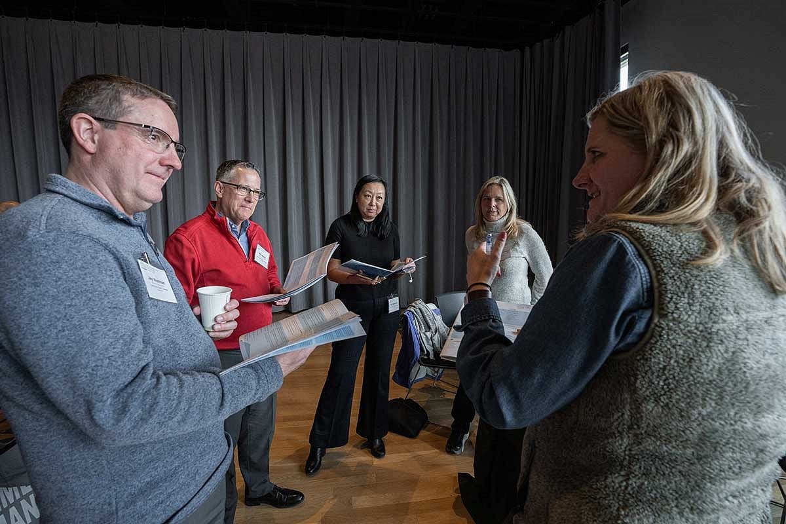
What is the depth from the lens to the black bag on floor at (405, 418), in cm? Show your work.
Edge pixels: (408, 398), (408, 438)
True span across the line of sight: about 26.9 cm
Span in the image = 438 - 398 = 40 px
Focal length: about 420 px
Depth = focal length * true span / span in the image = 420 * 26.9 / 40 = 282.4 cm
